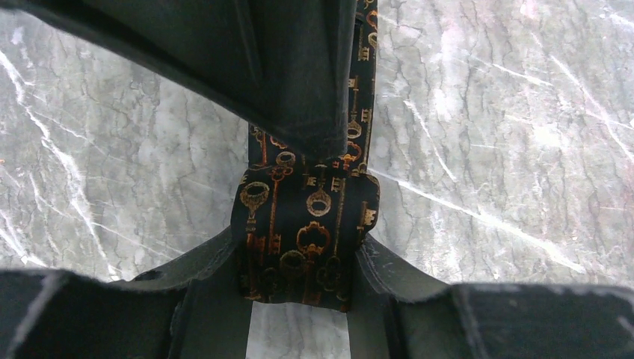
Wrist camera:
which is deeper point (303, 66) or point (508, 134)
point (508, 134)
Tell me the distance from the camera to point (146, 261). Give it in millimetres.
approximately 151 mm
Please report the distance between the lens and point (418, 19). Give it in millimetres.
approximately 164 mm
Point (554, 278) vs point (249, 289): is the first one farther from the camera? Yes or no?
yes
